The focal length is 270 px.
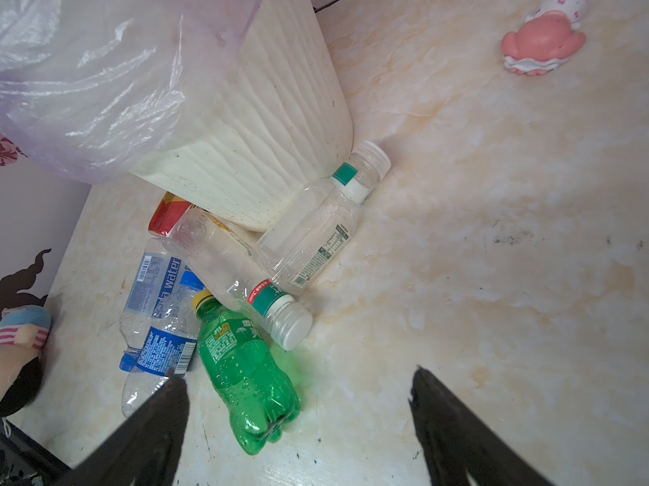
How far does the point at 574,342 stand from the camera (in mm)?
211

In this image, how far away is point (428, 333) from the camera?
0.811 feet

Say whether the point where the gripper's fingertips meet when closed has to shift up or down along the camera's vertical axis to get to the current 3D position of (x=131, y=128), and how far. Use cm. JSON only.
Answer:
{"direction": "up", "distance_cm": 11.3}

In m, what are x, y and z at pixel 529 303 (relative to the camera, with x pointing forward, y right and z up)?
(0.228, 0.157, -0.043)

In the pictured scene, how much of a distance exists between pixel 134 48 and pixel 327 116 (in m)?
0.180

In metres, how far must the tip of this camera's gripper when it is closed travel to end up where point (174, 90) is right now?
0.163

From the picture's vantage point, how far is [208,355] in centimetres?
26.3

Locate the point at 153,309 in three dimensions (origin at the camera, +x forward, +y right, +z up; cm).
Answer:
(33.5, -22.2, -8.0)

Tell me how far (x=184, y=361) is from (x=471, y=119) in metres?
0.408

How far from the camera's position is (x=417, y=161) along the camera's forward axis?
303 mm

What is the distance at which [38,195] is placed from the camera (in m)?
0.595

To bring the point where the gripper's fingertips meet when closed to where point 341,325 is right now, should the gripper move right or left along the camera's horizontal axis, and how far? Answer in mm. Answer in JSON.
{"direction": "right", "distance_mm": 24}

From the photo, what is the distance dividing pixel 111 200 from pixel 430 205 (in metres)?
0.666

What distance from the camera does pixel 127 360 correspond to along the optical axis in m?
0.330

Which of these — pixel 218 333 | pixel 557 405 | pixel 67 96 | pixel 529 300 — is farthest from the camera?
pixel 218 333

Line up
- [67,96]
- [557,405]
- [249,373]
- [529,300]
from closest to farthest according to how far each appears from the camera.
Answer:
[67,96], [557,405], [529,300], [249,373]

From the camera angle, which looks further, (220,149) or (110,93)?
(220,149)

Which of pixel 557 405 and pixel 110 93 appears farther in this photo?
pixel 557 405

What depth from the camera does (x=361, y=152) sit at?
27.9cm

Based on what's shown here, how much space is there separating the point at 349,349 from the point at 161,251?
27.8 centimetres

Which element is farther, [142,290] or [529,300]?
[142,290]

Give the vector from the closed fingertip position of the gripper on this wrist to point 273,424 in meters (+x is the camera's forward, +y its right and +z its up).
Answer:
(0.138, -0.036, -0.097)

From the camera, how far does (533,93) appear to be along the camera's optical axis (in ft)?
0.906

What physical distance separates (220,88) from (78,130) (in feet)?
0.285

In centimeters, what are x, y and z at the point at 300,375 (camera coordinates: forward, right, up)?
(28.1, -2.6, -12.6)

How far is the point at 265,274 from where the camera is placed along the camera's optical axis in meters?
0.284

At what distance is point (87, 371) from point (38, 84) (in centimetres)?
47.5
